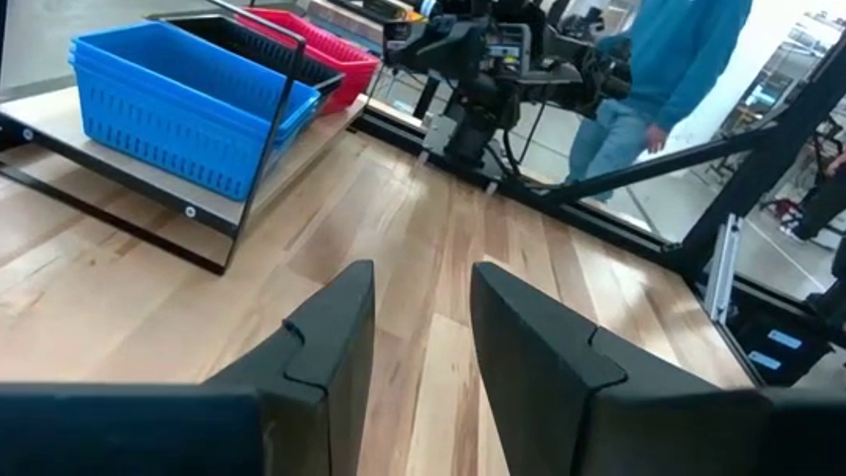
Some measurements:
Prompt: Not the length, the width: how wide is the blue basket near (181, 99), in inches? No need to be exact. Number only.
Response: 6

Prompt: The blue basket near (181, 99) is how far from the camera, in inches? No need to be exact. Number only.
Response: 14

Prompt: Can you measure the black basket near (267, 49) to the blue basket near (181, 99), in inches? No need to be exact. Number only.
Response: 9

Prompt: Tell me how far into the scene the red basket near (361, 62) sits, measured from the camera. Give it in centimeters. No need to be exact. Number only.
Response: 62

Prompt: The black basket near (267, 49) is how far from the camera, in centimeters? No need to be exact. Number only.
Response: 56

